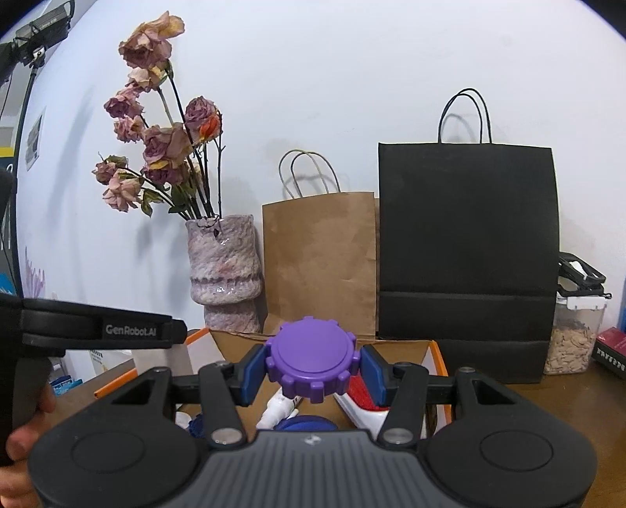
does the white tube at (280, 406) exceed 600 millimeters in distance from the camera
True or false?
=> false
Report the depth value at the purple toothed round lid at (312, 362). Measure in mm. No need to be exact. Number only.
=> 135
Looking at this photo, what's the depth of the point at (463, 167)? Measure in mm. No need to be exact. Number only.
=> 316
Which is the closer of the two, the point at (528, 380) or the point at (100, 257)?
=> point at (528, 380)
What's the depth of the point at (464, 372) in this frame? Measure in mm. No need to be exact. Number only.
=> 84
The point at (319, 303) vs the point at (201, 140): is the first one nearer the camera? True or false?
=> false
please estimate depth for the point at (284, 134)
Measure in mm. No need to be exact. Number only.
=> 497
In the actual world, the white tube at (280, 406) is how far from the purple toothed round lid at (312, 362)? Measure in mm. No need to be exact. Number only.
=> 194
